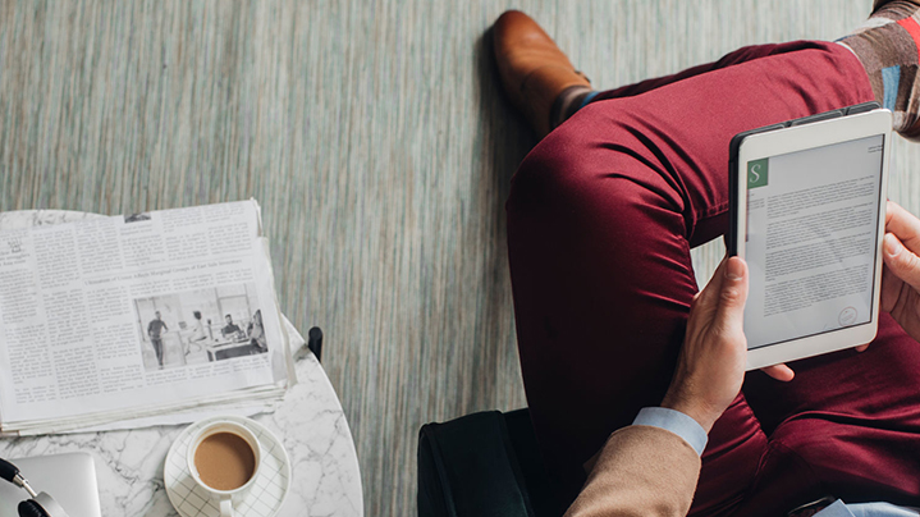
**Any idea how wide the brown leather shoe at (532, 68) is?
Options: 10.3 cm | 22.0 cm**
10.3 cm

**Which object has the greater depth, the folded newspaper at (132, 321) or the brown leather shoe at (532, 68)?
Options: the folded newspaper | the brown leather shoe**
the brown leather shoe

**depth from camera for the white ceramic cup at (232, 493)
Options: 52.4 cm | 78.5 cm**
78.5 cm

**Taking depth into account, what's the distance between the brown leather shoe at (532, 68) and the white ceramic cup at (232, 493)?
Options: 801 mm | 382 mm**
801 mm

